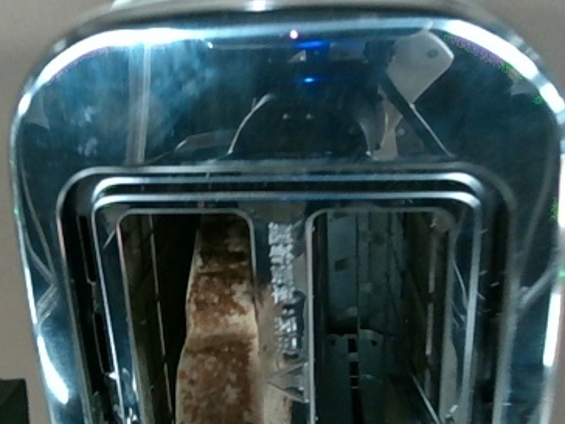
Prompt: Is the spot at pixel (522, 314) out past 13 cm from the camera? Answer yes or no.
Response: Yes

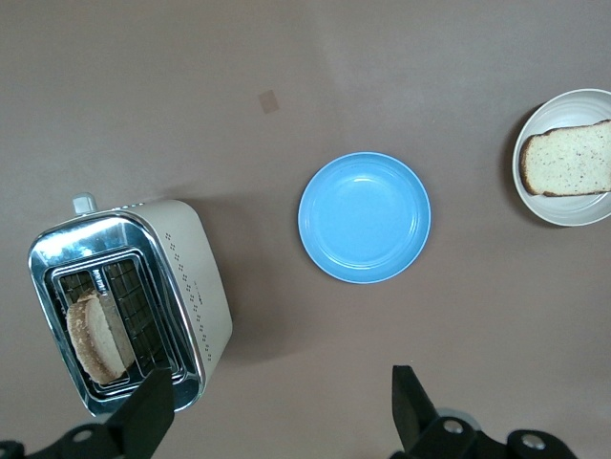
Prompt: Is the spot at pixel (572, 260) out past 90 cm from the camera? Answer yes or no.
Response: No

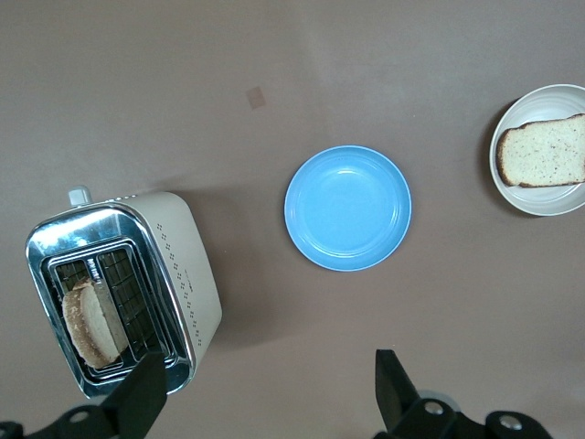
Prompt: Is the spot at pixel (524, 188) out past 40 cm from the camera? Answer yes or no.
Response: Yes

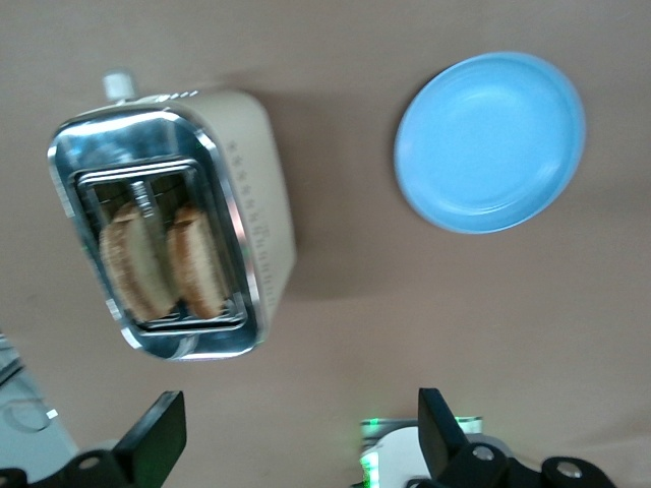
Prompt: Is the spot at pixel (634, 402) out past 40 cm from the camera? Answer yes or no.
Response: Yes

